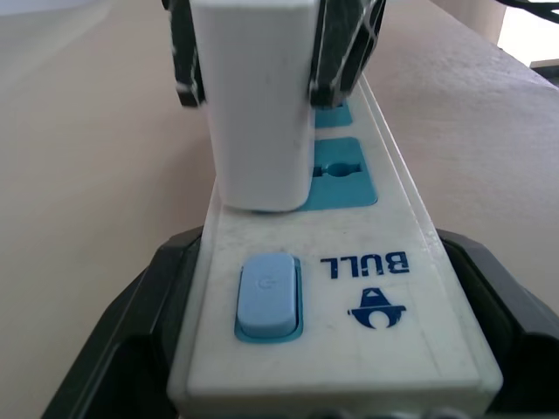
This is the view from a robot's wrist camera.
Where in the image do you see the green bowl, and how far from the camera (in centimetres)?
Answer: Not in this picture
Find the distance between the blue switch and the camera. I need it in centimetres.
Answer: 6.5
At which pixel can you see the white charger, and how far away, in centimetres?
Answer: (255, 97), 6.8 cm
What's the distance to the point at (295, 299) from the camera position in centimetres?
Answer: 6.6
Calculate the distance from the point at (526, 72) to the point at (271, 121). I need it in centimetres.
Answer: 21.7
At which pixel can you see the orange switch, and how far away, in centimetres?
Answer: Not visible
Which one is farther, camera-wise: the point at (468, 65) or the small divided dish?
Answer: Not in the image
